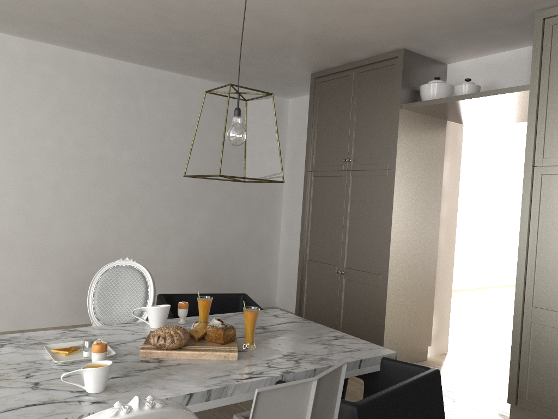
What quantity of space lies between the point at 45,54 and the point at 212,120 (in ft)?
5.30

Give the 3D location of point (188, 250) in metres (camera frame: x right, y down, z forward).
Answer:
(-0.91, 0.41, 4.86)

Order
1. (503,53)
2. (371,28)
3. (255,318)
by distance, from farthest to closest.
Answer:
(503,53) → (371,28) → (255,318)

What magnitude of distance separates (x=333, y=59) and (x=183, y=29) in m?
1.22

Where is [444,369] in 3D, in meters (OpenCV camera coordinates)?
(1.27, 1.22, 3.69)

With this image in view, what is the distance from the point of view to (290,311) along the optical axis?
210 inches

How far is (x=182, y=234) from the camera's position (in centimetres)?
481

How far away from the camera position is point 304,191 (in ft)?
14.3

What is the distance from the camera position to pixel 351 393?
121 inches

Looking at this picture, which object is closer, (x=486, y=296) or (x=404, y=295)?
(x=404, y=295)

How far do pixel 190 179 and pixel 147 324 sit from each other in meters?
2.73

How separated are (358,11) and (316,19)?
12.0 inches

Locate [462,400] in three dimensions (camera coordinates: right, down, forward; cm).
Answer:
(118, 122, 310)

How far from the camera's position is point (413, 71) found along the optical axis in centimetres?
361

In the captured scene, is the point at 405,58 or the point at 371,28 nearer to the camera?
the point at 371,28

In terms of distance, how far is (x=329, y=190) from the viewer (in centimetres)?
415

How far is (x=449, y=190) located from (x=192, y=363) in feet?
9.72

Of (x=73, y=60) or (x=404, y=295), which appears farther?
(x=73, y=60)

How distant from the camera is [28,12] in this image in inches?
130

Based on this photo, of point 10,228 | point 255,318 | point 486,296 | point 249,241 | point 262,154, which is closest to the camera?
point 255,318

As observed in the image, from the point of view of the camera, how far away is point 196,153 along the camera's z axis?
4.85m

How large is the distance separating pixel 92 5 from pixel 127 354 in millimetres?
2351

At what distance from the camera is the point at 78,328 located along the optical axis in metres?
2.11
